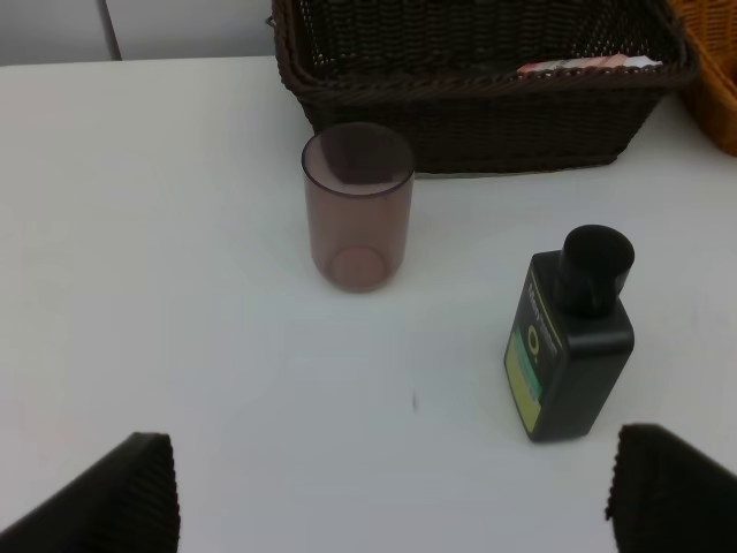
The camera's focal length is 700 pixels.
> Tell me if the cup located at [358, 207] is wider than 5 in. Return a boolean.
False
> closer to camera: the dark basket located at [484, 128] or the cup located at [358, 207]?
The cup.
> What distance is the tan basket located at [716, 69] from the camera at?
About 0.554 m.
